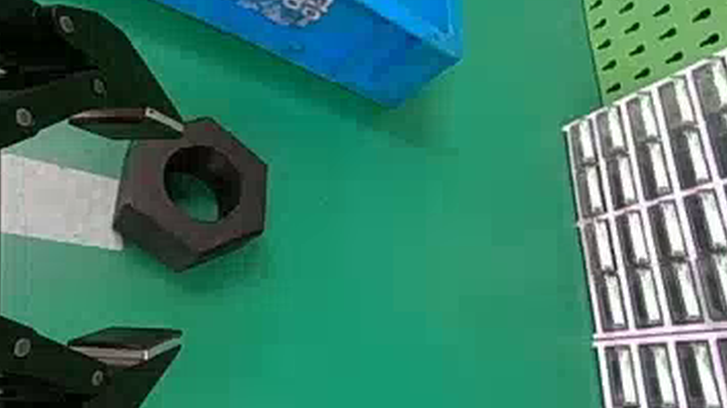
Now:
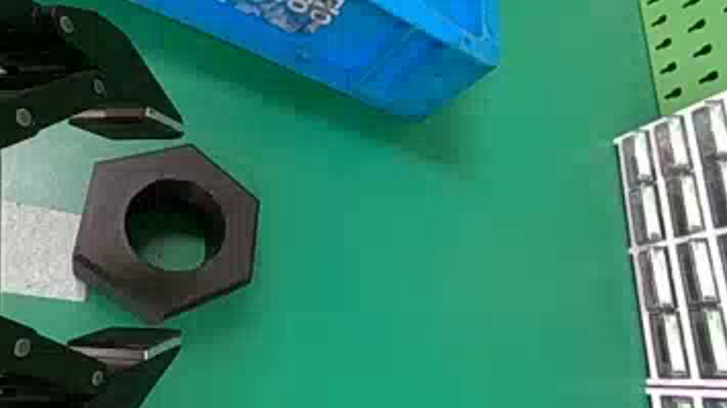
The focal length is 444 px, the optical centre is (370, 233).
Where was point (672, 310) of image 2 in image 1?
[613, 272]
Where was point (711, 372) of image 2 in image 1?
[644, 322]
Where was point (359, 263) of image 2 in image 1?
[347, 227]
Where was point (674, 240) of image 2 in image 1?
[614, 213]
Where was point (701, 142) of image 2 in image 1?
[634, 128]
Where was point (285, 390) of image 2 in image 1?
[290, 331]
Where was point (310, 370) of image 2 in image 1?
[310, 315]
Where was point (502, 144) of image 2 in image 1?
[466, 129]
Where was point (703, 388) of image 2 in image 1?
[638, 336]
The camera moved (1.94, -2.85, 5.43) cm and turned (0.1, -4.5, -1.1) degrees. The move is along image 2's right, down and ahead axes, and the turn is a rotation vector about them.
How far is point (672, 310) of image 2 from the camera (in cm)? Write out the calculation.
Same point in image 1: (613, 272)
Lens distortion: small
Without the rotation = (613, 272) rotated by (-0.1, 4.5, 1.1) degrees = (660, 280)
Shift in y = 280 - 310 = -30 px
Pixels from centre = 280 - 233 = 47 px
Depth = (focal length * move down - pixels from centre * move ahead) / shift = (444 * (-2.85) - 47 * 5.43) / (-30) = (-1265.4 - 255.21) / (-30) = -1520.61 / (-30) = 50.7 cm
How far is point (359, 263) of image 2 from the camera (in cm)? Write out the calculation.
Same point in image 1: (347, 227)
Lens distortion: small
Without the rotation = (347, 227) rotated by (-0.1, 4.5, 1.1) degrees = (382, 228)
Shift in y = 228 - 263 = -35 px
Pixels from centre = 228 - 233 = -5 px
Depth = (focal length * move down - pixels from centre * move ahead) / shift = (444 * (-2.85) - (-5) * 5.43) / (-35) = (-1265.4 - (-27.15)) / (-35) = -1238.25 / (-35) = 35.4 cm
